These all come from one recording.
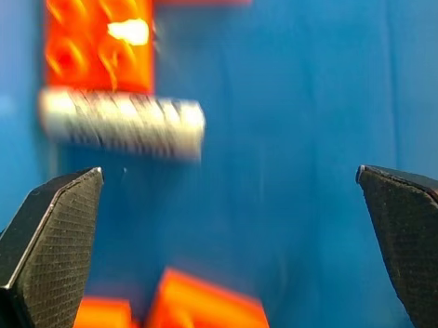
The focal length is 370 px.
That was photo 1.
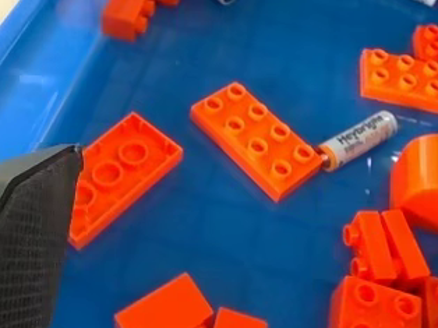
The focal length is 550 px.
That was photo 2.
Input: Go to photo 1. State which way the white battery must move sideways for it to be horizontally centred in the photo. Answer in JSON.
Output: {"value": "right"}
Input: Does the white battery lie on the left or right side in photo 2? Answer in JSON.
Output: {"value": "right"}
